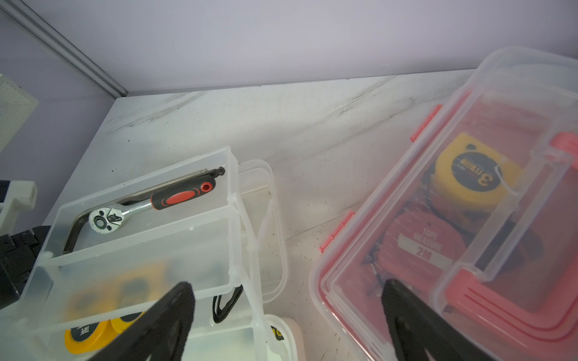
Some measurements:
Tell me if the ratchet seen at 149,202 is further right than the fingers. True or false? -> False.
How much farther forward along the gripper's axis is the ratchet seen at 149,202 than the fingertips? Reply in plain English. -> Ignoring sideways offset, the ratchet seen at 149,202 is ahead of the fingertips along the gripper's pointing direction by 14.1 cm.
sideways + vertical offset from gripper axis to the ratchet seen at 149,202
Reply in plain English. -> Aligning the claw with the ratchet seen at 149,202 in the end effector's frame takes 16.5 cm to the left and 4.4 cm down.
